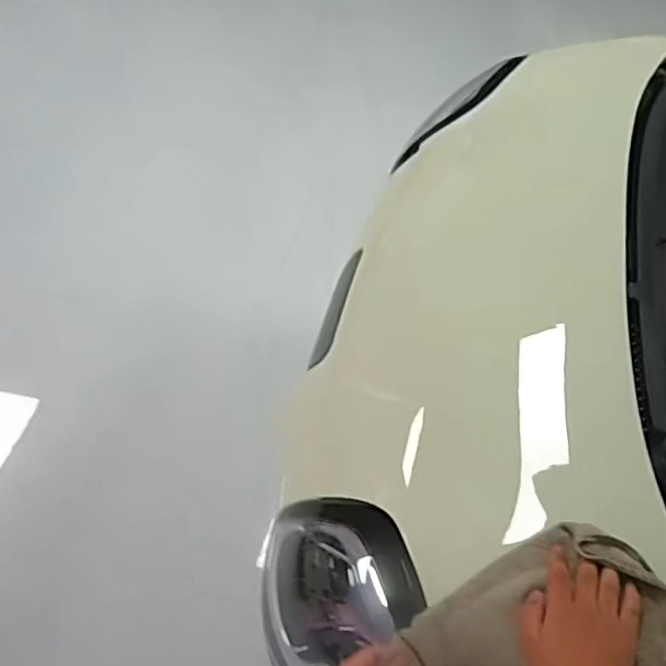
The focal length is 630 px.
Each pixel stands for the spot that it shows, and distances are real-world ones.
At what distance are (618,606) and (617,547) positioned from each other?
5.9cm

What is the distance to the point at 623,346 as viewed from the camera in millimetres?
746

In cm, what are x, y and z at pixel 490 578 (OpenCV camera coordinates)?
(16.1, 25.1, 59.6)

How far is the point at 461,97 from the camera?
4.639 ft

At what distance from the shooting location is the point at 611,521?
0.609 m

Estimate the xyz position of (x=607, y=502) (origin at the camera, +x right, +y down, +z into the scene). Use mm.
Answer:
(294, 181, 623)

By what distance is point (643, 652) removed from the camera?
0.509m

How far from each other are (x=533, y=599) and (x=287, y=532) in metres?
0.387

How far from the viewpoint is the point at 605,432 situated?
678mm

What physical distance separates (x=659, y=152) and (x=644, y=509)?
0.694m

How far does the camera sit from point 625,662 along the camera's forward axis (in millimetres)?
493

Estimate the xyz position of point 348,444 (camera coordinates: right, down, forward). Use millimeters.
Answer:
(32, 223, 1223)

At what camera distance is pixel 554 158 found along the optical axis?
1.319 metres

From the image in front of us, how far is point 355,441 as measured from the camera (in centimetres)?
122.1

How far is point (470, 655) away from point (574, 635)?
0.103m

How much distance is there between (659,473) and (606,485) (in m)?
0.079

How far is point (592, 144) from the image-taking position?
1.275 m

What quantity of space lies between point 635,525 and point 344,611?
0.413 meters
